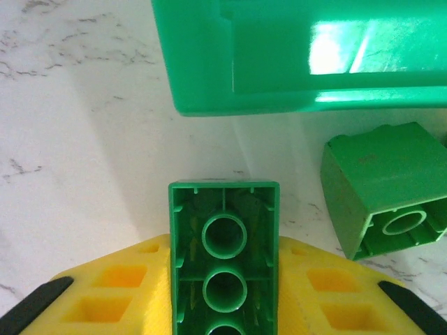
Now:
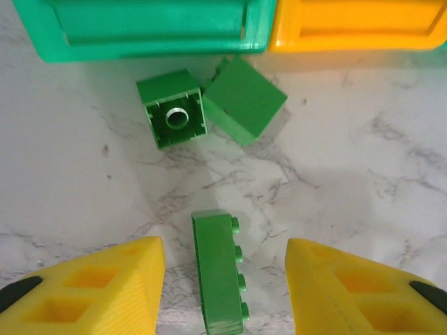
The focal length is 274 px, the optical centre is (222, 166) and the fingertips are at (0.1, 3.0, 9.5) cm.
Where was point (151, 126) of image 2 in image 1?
[362, 236]
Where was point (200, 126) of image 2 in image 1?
[431, 231]
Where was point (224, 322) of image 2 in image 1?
out of view
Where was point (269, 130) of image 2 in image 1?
out of view
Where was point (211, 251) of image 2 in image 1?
out of view
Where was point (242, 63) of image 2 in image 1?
out of view
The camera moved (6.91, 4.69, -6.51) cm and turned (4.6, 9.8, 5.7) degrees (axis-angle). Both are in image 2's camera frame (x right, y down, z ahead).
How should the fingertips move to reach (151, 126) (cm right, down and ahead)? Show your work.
Same point in image 1: (362, 236)
Lens distortion: small
With the camera's turn undone = (362, 236) rotated by (-4.6, -9.8, -5.7) degrees = (316, 243)
Disparity in x = 316 - 151 = 165 px
Pixels from centre = 316 - 222 = 94 px
Depth = (focal length × move right - pixels from centre × move ahead) / disparity = (274 × 6.91 - 94 × (-6.51)) / 165 = (1893.34 - (-611.94)) / 165 = 2505.28 / 165 = 15.2 cm
Right of the camera = (x - centre x) × depth / focal length = (151 - 222) × 15.2 / 274 = -3.9 cm
Down from the camera = (y - centre y) × depth / focal length = (126 - 166) × 15.2 / 274 = -2.2 cm
From the fingertips = (right, down, depth) - fingertips = (-3.9, -2.2, 15.2) - (0.1, 3.0, 9.5) = (-4.0, -5.2, 5.7) cm
Would closing now pinch that exact spot? no
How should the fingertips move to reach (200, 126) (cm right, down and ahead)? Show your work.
Same point in image 1: (431, 231)
Lens distortion: small
With the camera's turn undone = (431, 231) rotated by (-4.6, -9.8, -5.7) degrees = (374, 229)
Disparity in x = 374 - 200 = 174 px
Pixels from centre = 374 - 222 = 152 px
Depth = (focal length × move right - pixels from centre × move ahead) / disparity = (274 × 6.91 - 152 × (-6.51)) / 174 = (1893.34 - (-989.52)) / 174 = 2882.86 / 174 = 16.6 cm
Right of the camera = (x - centre x) × depth / focal length = (200 - 222) × 16.6 / 274 = -1.3 cm
Down from the camera = (y - centre y) × depth / focal length = (126 - 166) × 16.6 / 274 = -2.4 cm
From the fingertips = (right, down, depth) - fingertips = (-1.3, -2.4, 16.6) - (0.1, 3.0, 9.5) = (-1.4, -5.4, 7.1) cm
Would closing now pinch that exact spot? no
